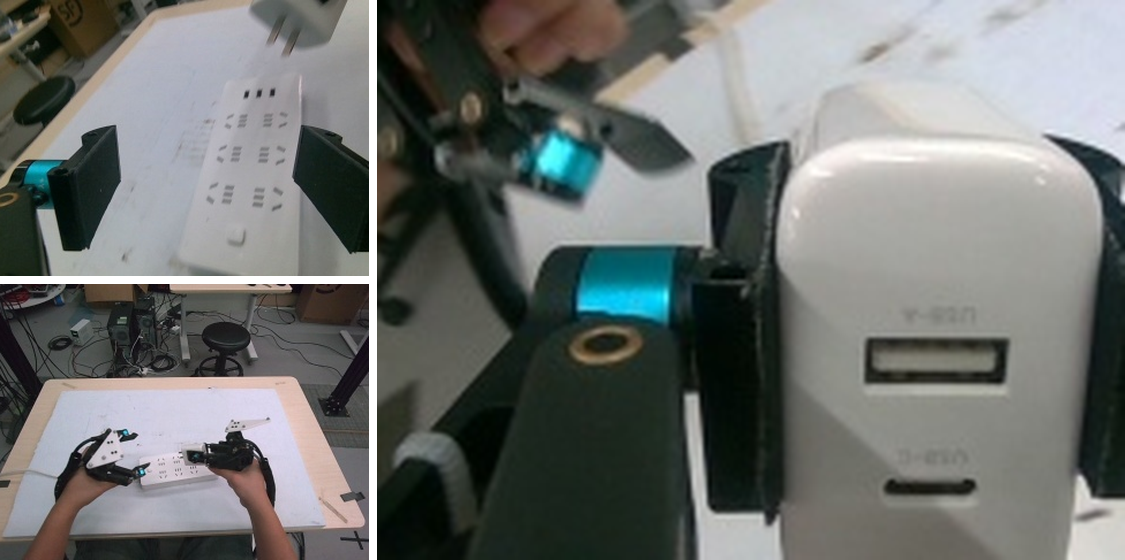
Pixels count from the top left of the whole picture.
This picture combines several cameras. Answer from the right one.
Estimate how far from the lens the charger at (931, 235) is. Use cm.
8.4 centimeters

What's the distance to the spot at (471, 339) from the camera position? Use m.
2.003 meters

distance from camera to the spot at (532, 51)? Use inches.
9.9 inches

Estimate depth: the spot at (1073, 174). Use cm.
8.1 centimeters

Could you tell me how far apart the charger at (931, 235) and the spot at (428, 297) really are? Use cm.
234.2 centimeters

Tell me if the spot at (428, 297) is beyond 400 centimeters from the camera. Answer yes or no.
no

